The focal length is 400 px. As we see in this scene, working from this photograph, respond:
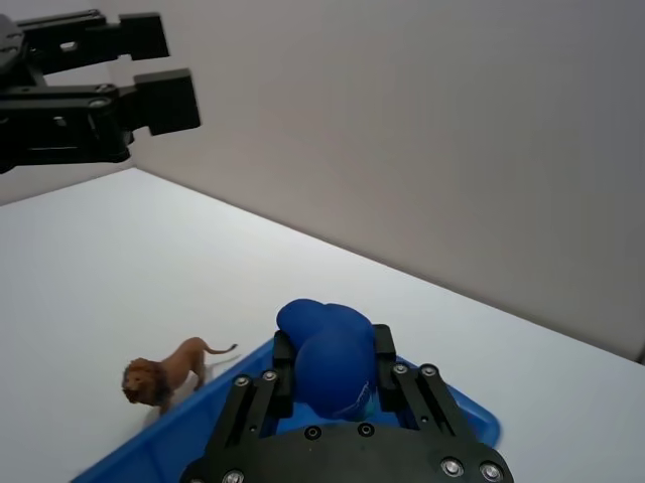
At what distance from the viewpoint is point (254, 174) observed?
0.676m

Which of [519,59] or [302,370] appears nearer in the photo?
[302,370]

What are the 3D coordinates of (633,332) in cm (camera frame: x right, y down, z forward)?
(31.0, 9.0, 39.0)

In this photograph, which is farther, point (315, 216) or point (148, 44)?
point (315, 216)

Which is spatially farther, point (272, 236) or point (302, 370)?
point (272, 236)

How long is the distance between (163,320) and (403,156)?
0.348m

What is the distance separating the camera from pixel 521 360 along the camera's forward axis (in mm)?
398

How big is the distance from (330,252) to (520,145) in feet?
0.949

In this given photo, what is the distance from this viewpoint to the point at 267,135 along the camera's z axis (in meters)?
0.616

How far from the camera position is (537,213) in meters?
0.405

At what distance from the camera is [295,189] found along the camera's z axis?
24.71 inches

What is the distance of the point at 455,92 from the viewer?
41.1 cm

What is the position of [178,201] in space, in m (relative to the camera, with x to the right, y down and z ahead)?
(-0.261, -0.074, 0.730)

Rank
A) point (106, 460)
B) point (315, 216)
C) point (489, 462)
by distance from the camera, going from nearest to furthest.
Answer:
point (489, 462)
point (106, 460)
point (315, 216)

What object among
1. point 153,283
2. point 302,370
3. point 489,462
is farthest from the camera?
point 153,283

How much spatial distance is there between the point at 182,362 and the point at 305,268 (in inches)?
9.41

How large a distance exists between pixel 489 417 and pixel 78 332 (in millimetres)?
438

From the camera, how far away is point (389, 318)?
1.505 ft

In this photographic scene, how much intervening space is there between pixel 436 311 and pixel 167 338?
31.0 cm

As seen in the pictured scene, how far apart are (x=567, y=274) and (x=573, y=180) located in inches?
3.97

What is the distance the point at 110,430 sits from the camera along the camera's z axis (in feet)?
1.161

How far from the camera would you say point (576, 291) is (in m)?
0.410

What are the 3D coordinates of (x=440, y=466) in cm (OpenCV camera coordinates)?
(3.2, 5.9, 10.4)
